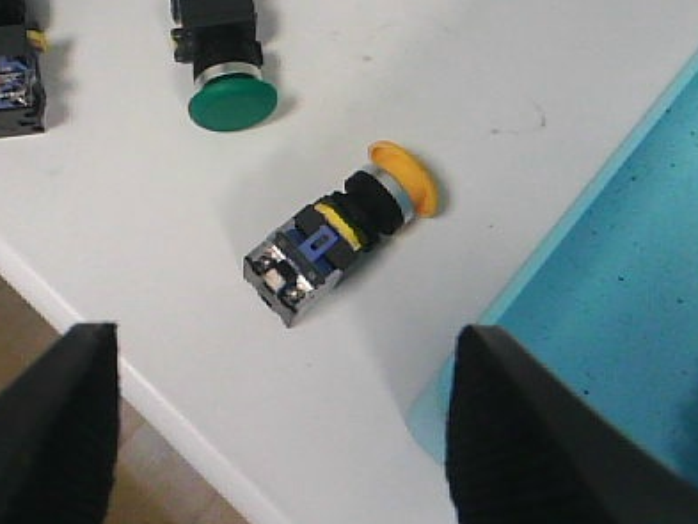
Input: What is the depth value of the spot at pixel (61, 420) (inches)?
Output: 3.5 in
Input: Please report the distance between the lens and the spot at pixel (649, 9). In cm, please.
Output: 43.2 cm
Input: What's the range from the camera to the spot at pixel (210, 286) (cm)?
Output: 35.9 cm
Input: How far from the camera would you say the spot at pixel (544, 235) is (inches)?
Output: 15.3 in
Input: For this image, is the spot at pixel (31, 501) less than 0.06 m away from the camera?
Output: No
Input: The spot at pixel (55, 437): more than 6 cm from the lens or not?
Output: Yes
